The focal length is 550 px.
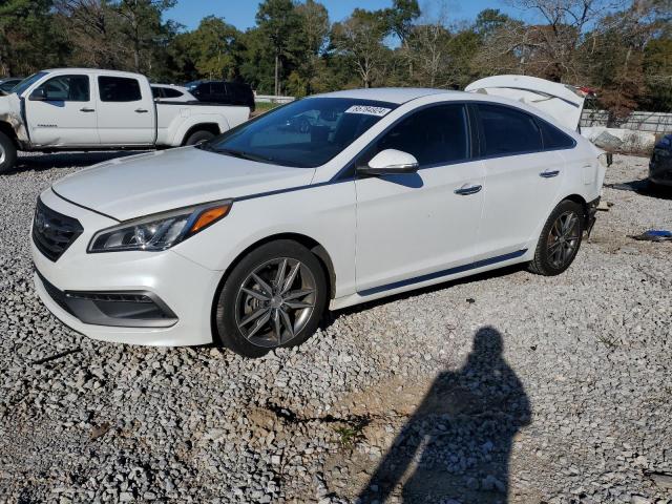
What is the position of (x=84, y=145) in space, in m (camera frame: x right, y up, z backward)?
(-4.70, 1.99, -10.34)

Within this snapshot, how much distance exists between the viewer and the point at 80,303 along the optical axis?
315cm

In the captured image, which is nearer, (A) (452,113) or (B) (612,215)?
(A) (452,113)

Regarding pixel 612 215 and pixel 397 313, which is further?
pixel 612 215

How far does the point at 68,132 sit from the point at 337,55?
49823mm

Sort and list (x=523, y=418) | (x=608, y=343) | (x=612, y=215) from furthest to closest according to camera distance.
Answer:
(x=612, y=215) > (x=608, y=343) > (x=523, y=418)

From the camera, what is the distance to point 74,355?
136 inches

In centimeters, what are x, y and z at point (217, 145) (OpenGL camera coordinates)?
(-95, 85, -443)

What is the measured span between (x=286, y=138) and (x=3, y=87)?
481 inches

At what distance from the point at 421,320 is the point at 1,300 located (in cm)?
315

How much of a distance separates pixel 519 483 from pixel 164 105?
1014 centimetres

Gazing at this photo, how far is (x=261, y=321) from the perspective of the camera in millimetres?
3424

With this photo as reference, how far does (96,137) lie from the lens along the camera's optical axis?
10.4m

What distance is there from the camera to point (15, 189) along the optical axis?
826 cm

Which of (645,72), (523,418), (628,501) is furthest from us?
(645,72)

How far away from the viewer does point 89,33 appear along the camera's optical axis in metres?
32.1

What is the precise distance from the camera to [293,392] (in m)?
3.23

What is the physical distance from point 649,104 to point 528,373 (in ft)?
111

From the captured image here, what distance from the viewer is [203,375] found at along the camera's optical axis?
10.9 ft

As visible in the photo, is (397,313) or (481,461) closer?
(481,461)

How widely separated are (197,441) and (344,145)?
2083mm

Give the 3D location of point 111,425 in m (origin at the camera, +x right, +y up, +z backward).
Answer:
(-1.15, -0.89, -2.84)

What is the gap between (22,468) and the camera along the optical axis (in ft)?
8.23
